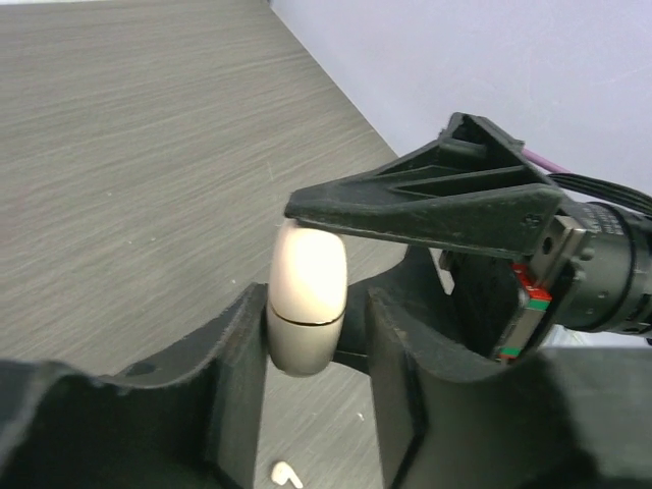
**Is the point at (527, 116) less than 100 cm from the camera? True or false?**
True.

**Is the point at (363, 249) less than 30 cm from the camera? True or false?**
False.

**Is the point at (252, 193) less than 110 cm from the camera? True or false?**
True.

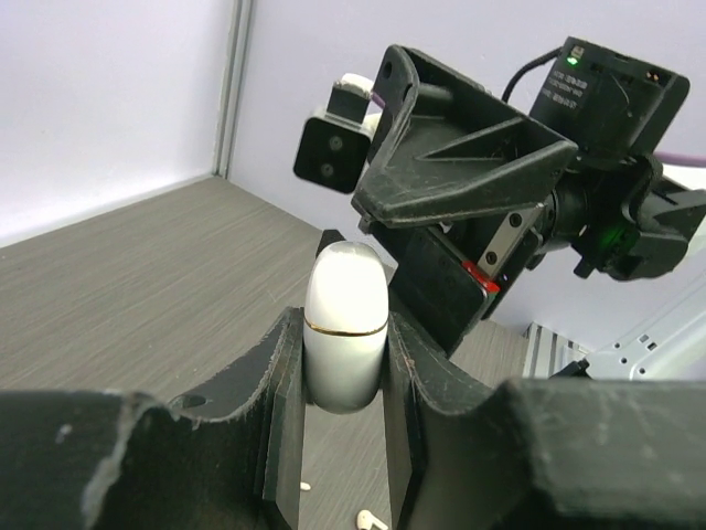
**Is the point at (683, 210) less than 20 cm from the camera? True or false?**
False.

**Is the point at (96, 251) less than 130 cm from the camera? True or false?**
True.

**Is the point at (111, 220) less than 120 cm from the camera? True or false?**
True.

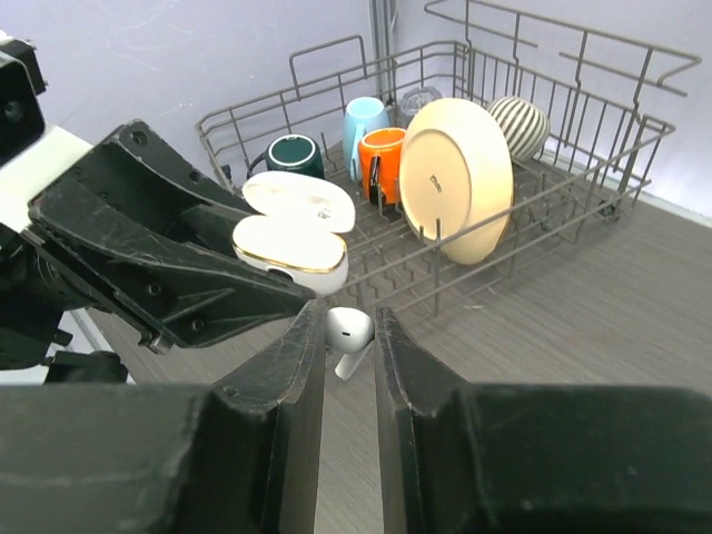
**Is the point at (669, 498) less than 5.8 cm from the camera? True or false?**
True.

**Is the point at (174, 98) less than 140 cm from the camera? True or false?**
True.

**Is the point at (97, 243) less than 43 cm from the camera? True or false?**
True.

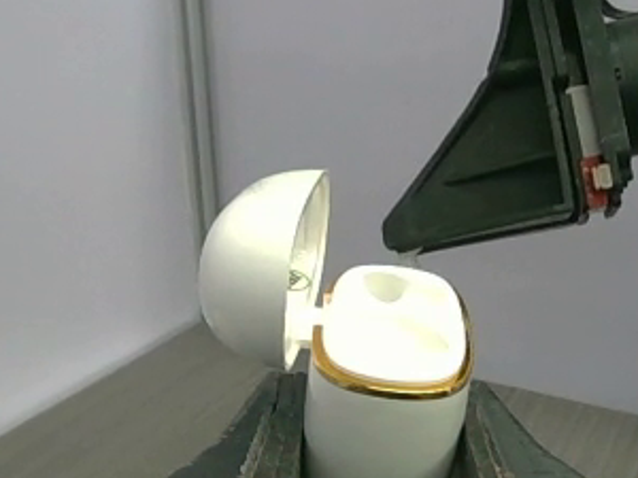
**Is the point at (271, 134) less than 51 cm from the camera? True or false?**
False.

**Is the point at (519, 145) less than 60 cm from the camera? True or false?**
True.

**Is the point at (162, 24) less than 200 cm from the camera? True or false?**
True.

